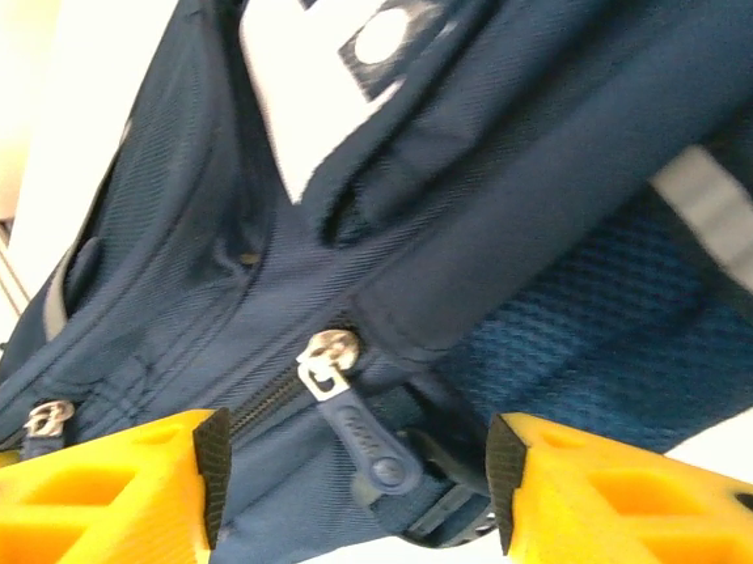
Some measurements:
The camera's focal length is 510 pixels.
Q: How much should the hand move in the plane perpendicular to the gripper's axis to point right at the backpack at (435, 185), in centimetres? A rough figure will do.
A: right 2, up 3
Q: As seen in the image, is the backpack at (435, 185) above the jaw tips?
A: yes
